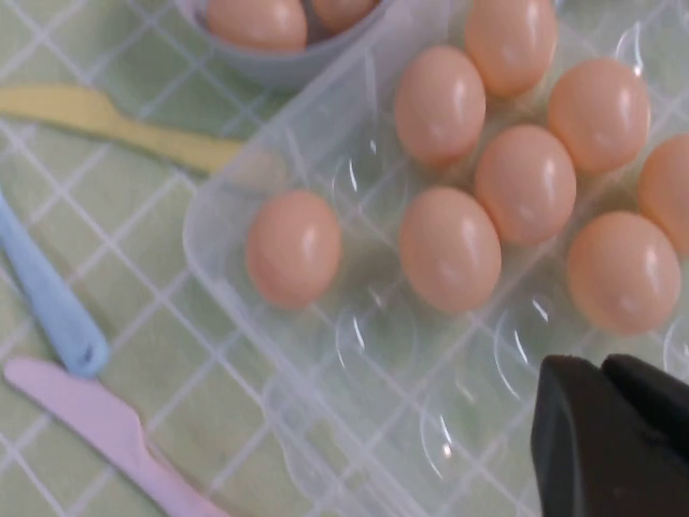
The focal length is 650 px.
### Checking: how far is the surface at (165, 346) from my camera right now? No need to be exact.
32 centimeters

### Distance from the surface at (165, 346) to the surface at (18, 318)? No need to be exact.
8 centimeters

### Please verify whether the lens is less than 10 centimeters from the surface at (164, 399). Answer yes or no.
No

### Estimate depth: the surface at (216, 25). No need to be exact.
32 centimeters

